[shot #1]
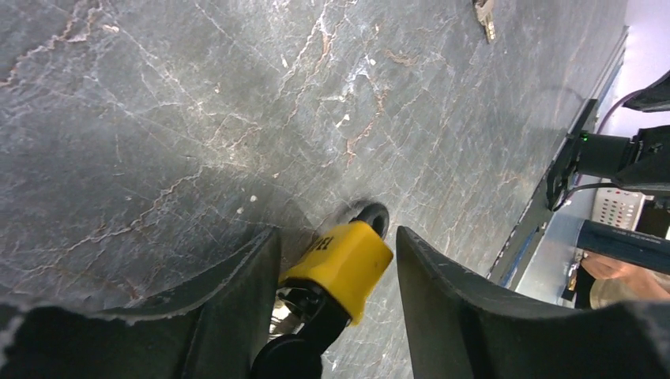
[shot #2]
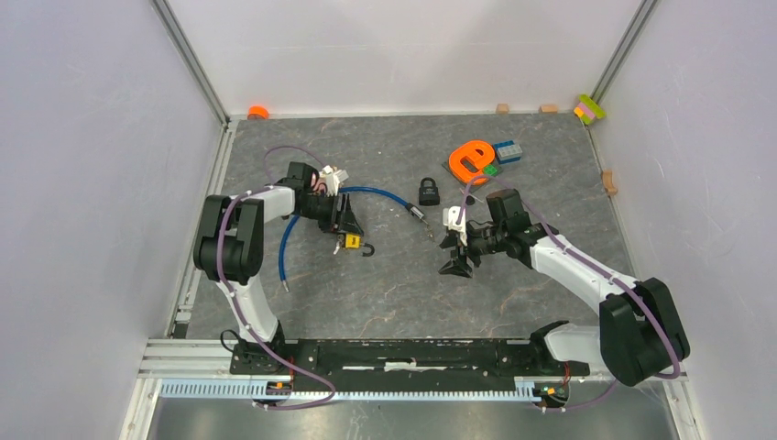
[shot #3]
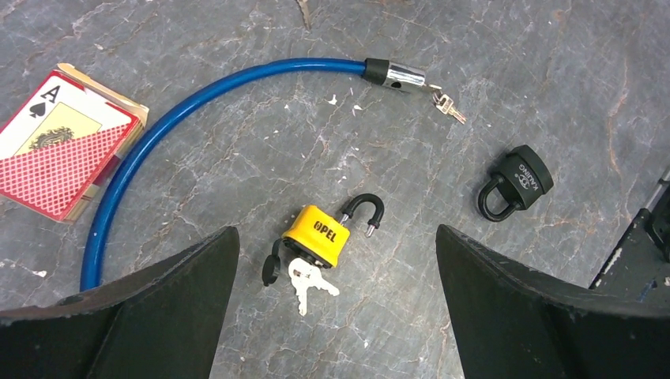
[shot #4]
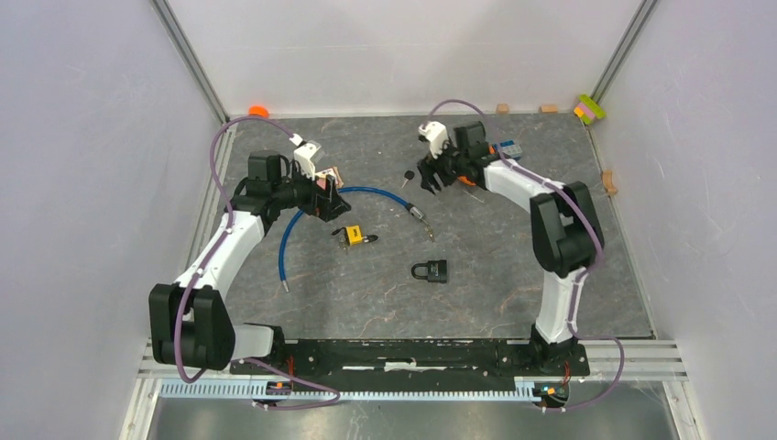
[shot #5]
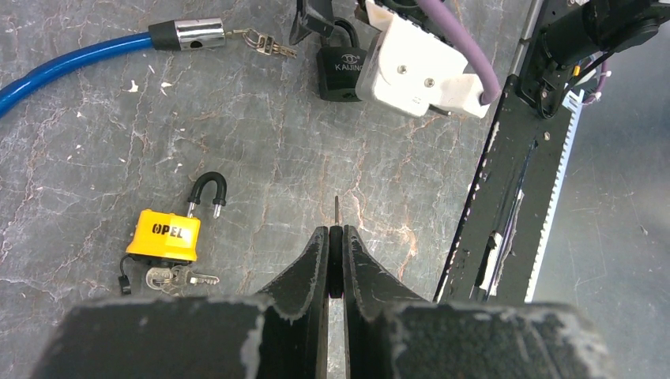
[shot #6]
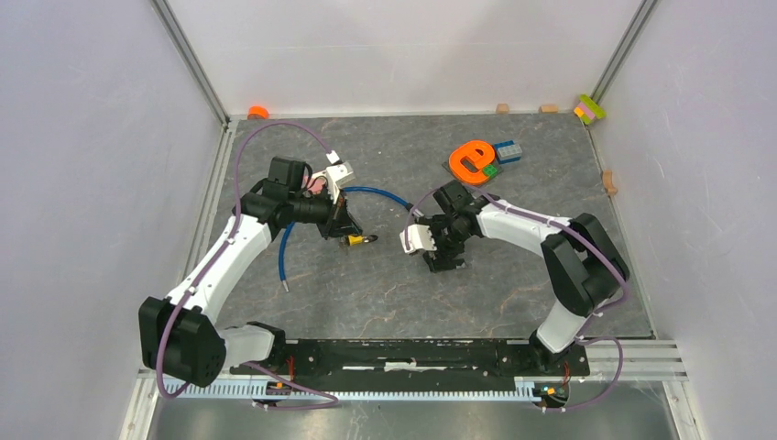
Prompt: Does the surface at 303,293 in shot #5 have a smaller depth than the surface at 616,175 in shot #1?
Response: yes

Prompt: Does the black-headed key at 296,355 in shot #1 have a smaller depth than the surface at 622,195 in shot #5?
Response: yes

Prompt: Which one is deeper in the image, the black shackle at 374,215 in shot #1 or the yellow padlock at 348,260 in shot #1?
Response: black shackle

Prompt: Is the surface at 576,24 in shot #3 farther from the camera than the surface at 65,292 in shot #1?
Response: yes

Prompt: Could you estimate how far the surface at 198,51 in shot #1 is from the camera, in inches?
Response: 4.4

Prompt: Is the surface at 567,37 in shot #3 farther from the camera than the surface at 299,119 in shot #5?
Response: yes

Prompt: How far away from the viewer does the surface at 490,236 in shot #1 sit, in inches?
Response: 14.1

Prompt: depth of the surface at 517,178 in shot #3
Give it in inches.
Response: 14.0

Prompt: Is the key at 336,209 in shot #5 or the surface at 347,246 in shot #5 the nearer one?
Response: surface at 347,246 in shot #5

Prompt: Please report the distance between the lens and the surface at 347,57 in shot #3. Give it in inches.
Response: 13.5

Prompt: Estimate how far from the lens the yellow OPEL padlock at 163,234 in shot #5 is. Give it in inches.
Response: 10.2

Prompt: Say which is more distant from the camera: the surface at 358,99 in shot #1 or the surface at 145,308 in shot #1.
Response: surface at 358,99 in shot #1

